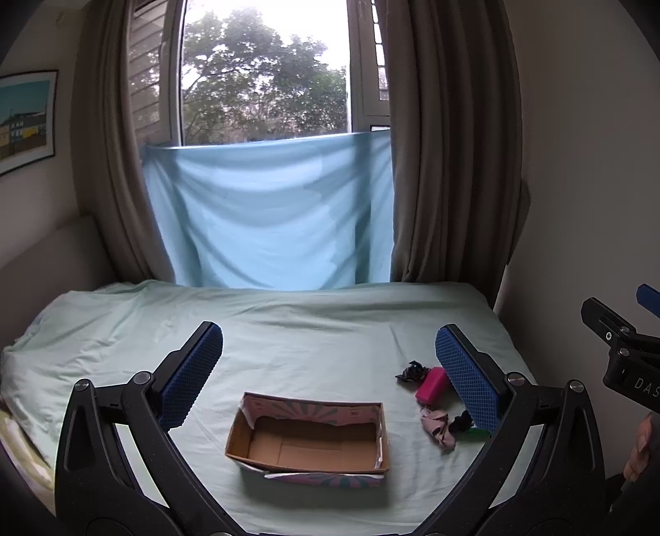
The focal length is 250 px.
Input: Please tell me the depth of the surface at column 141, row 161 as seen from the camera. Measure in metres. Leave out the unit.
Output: 0.973
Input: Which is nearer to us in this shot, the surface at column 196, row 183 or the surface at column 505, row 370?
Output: surface at column 505, row 370
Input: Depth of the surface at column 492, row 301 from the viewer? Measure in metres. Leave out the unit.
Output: 0.981
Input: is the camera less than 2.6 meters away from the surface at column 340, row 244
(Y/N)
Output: Y
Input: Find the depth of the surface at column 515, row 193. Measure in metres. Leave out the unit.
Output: 0.774
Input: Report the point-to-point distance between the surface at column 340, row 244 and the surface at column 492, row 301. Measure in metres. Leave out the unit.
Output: 0.768
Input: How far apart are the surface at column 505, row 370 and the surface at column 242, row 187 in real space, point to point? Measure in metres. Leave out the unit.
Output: 1.213
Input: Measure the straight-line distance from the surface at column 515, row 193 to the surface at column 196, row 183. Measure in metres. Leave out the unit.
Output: 1.380
